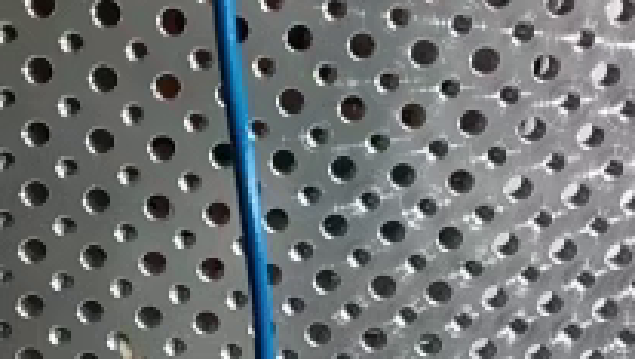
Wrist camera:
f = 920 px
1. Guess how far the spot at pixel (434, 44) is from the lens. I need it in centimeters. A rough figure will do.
30 centimeters
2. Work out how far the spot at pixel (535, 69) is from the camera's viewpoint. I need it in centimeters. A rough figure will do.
31 centimeters
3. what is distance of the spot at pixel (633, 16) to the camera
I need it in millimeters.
306 millimeters
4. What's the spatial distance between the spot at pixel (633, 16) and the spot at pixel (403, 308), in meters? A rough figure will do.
0.12 meters
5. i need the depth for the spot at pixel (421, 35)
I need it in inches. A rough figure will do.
12 inches
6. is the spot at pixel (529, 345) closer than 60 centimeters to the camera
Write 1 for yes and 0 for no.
1
